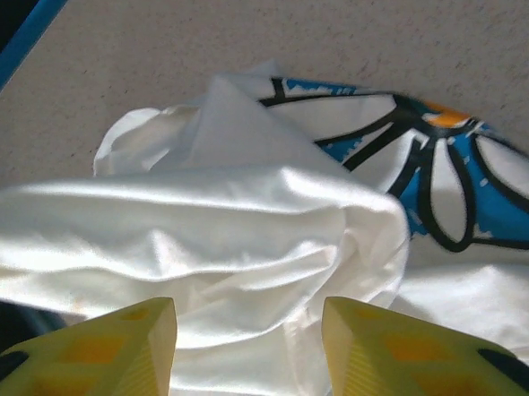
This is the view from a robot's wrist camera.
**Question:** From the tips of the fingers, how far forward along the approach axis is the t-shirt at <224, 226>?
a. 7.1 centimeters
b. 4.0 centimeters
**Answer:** a. 7.1 centimeters

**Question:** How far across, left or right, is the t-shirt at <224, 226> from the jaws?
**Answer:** 1.1 centimeters left

